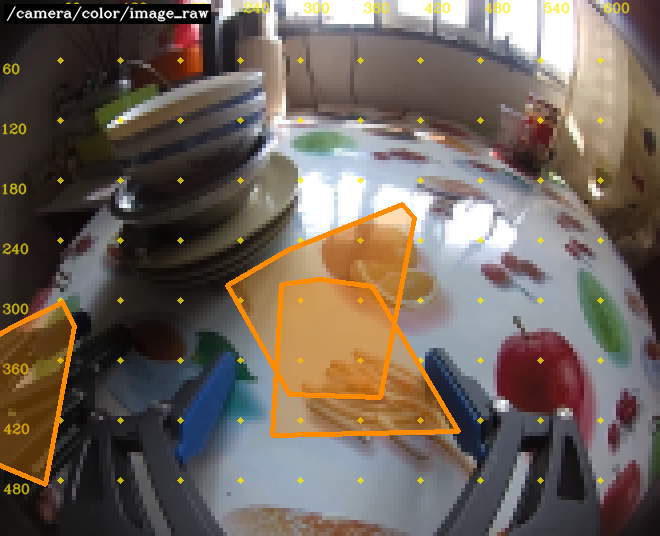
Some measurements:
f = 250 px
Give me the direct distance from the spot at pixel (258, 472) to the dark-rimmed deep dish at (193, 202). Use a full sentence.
The 3D distance between the spot at pixel (258, 472) and the dark-rimmed deep dish at (193, 202) comes to 0.130m.
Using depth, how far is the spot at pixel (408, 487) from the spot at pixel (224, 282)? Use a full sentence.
Measured in 3D, the distance from the spot at pixel (408, 487) to the spot at pixel (224, 282) is 0.151m.
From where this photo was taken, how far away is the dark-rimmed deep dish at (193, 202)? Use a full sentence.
The dark-rimmed deep dish at (193, 202) lies at roughly 0.111m from the camera.
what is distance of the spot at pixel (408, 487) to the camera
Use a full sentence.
Judging by eye, the spot at pixel (408, 487) is 0.077m from the camera.
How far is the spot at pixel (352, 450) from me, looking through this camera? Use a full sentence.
Relative to the camera, the spot at pixel (352, 450) sits at a depth of 0.090m.
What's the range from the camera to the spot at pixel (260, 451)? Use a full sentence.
Along the camera's viewing axis, the spot at pixel (260, 451) is 0.089m out.
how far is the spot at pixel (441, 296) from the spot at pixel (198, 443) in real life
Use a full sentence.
The actual distance between the spot at pixel (198, 443) and the spot at pixel (441, 296) is close to 0.142m.
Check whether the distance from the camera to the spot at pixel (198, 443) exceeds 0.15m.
no
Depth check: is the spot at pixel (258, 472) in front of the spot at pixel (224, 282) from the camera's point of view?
yes
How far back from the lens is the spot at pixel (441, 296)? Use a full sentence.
From the viewpoint of this photo, the spot at pixel (441, 296) is 0.140m away.
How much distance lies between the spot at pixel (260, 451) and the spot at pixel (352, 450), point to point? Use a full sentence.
The segment joining the spot at pixel (260, 451) and the spot at pixel (352, 450) has a length of 0.040m.
